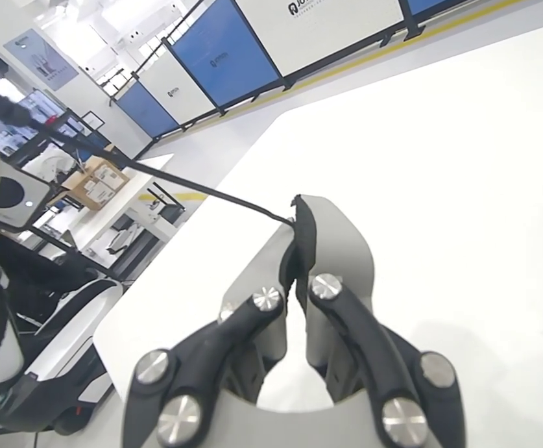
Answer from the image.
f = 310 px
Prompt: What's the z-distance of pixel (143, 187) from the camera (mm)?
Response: 1336

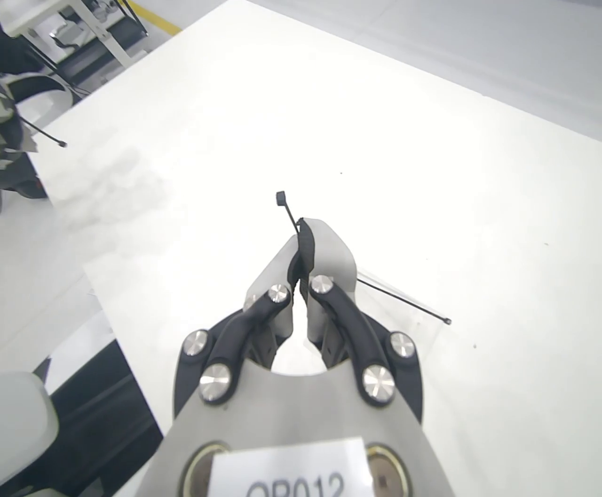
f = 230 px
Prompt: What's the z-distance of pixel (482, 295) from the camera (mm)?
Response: 220

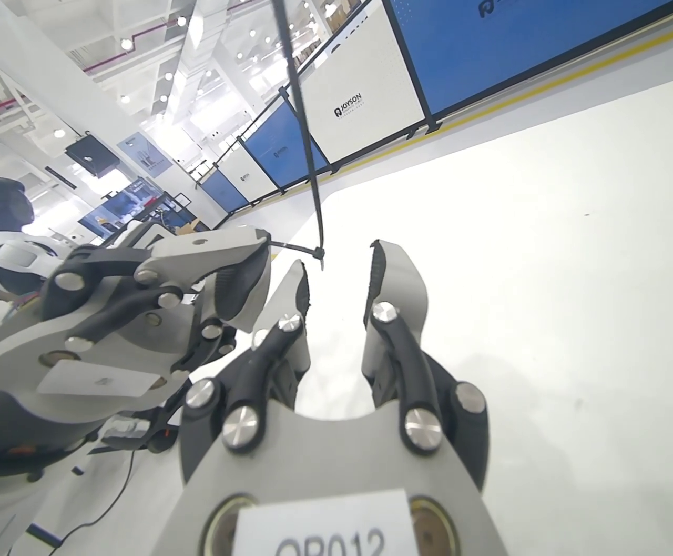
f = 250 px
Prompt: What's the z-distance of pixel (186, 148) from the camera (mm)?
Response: 5151

